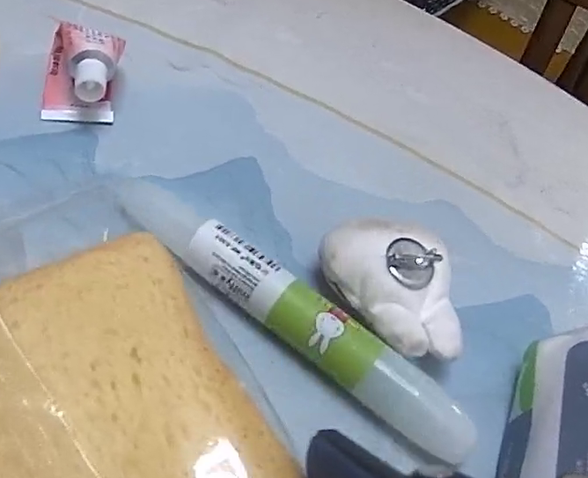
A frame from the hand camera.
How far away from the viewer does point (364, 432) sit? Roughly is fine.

20 cm from the camera.

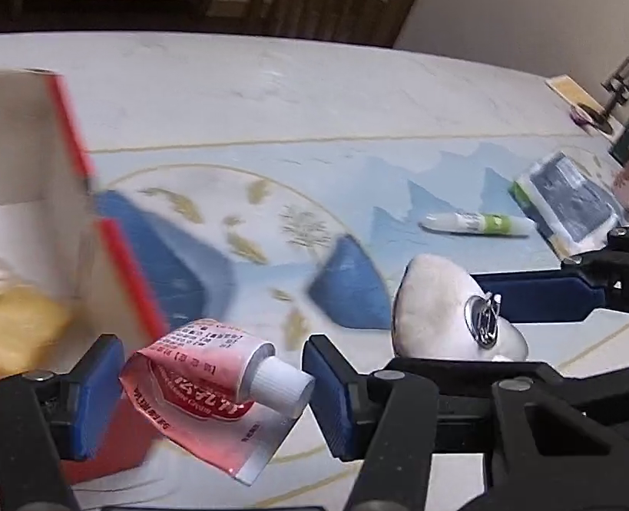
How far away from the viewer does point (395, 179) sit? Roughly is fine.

55 cm from the camera.

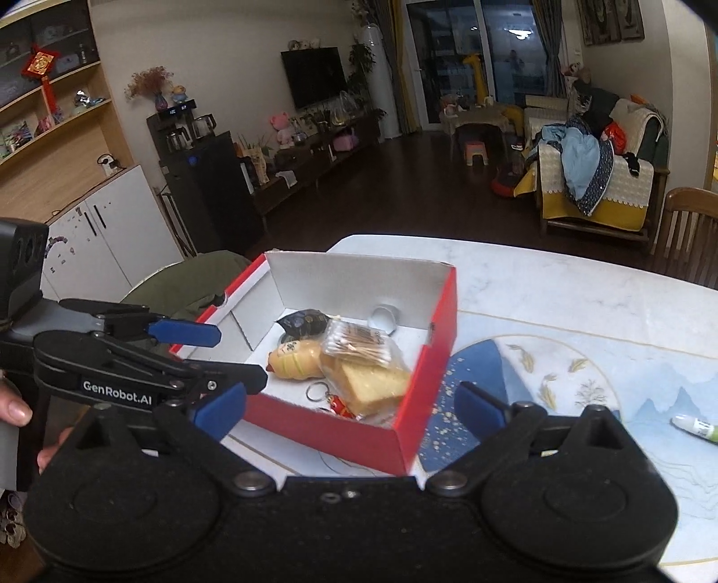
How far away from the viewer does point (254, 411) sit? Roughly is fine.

33 cm from the camera.

